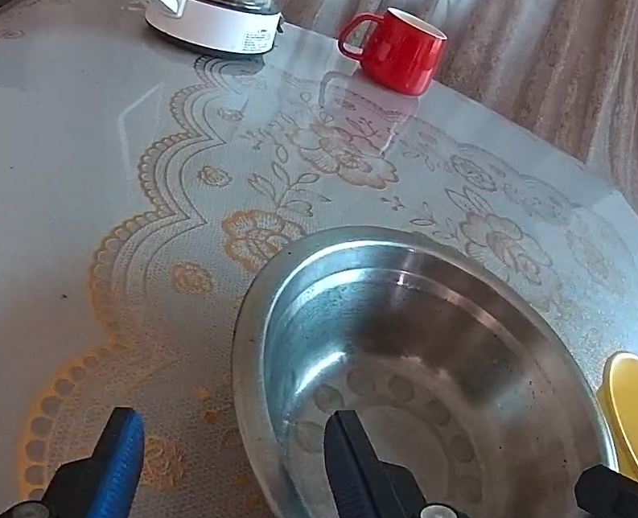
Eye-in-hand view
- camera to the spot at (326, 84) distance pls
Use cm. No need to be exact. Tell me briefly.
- The spot at (326, 84) is at a depth of 49 centimeters.
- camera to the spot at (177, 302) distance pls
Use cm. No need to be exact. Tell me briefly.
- The spot at (177, 302) is at a depth of 21 centimeters.
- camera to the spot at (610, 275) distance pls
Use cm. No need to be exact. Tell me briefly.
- The spot at (610, 275) is at a depth of 47 centimeters.
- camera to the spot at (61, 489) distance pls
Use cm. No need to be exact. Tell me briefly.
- The spot at (61, 489) is at a depth of 8 centimeters.
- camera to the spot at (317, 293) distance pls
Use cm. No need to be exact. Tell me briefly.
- The spot at (317, 293) is at a depth of 19 centimeters.
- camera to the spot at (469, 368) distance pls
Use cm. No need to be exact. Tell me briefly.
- The spot at (469, 368) is at a depth of 23 centimeters.
